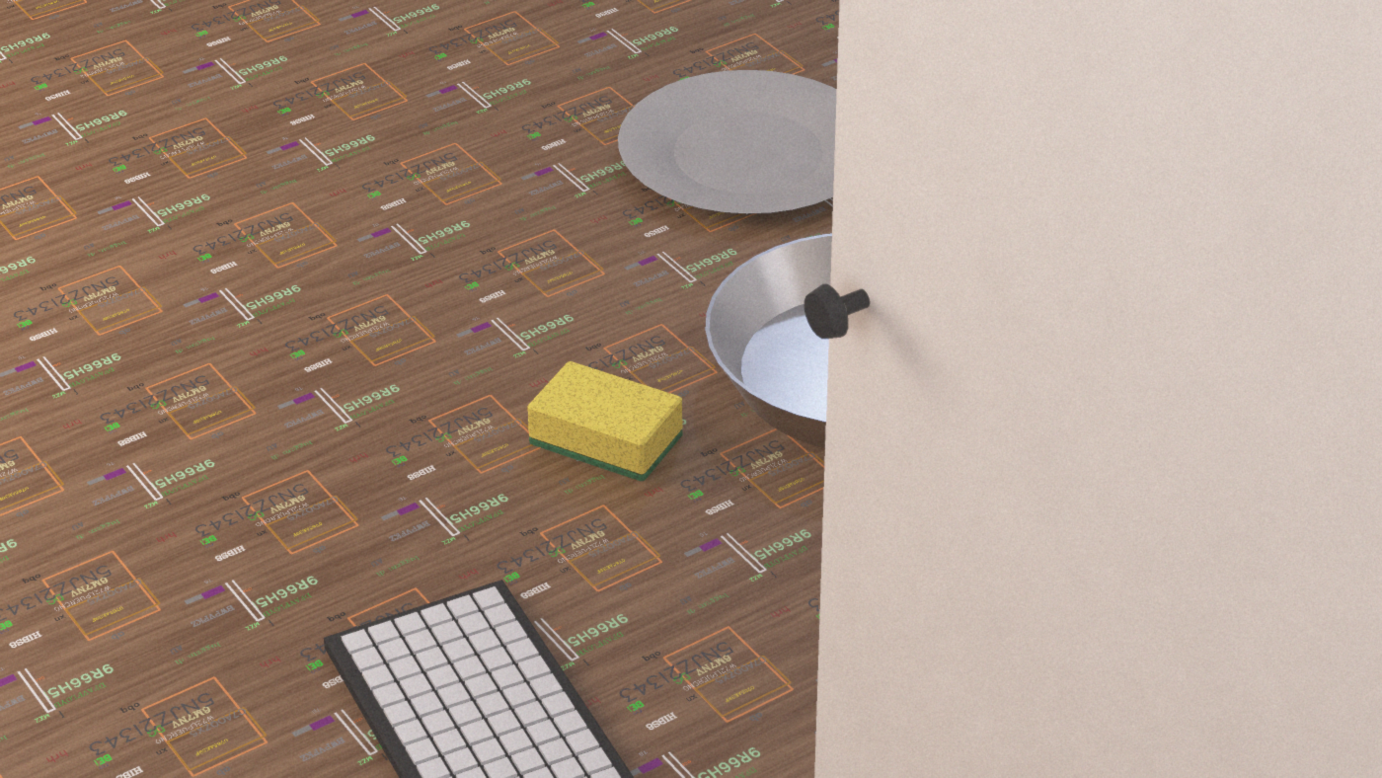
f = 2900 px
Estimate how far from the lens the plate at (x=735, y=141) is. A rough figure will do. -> Around 242 centimetres.
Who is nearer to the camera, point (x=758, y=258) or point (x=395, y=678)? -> Point (x=395, y=678), by the look of it.
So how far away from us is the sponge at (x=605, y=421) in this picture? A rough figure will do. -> About 208 centimetres from the camera.
